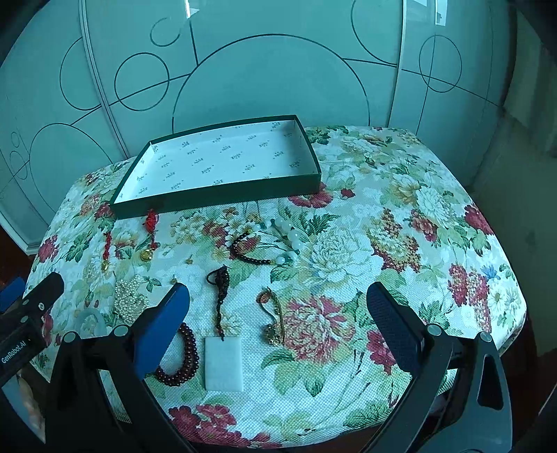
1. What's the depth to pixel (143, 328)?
I'd say 2.6 inches.
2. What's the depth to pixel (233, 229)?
I'd say 10.4 inches.
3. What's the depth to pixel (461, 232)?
I'd say 9.4 inches.
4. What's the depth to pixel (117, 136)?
I'd say 16.2 inches.
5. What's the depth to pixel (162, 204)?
I'd say 11.0 inches.
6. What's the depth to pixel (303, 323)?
I'd say 7.4 inches.
